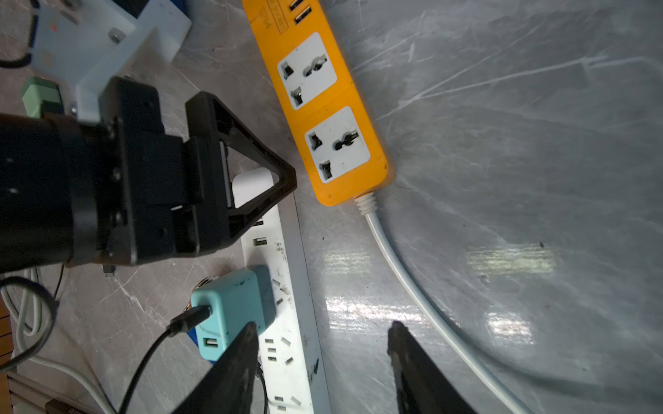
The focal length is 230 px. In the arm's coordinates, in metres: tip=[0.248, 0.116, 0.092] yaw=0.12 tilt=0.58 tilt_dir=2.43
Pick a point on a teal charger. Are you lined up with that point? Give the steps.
Teal charger: at (238, 296)
Spot straight below the gripper: (371, 272)
Offset right in the image ≈ -0.071 m
Offset up in the image ≈ -0.008 m
Image right, in the arm's axes = (cos(yaw), sin(yaw)) = (cos(0.12), sin(0.12)) = (0.993, 0.120)
Image up, in the arm's axes = (-sin(yaw), cos(yaw)) = (-0.120, 0.993)
Move = offset right * image right + offset up * image up = -0.071 * (0.993, 0.120) + (-0.008) * (-0.120, 0.993) = (-0.070, -0.016) m
Target = tip + move = (0.248, 0.116) + (-0.070, -0.016) = (0.178, 0.100) m
Distance to move = sqrt((-0.070)^2 + (-0.016)^2) = 0.072 m
Lined up (within 0.02 m)? 0.072 >= 0.02, so no
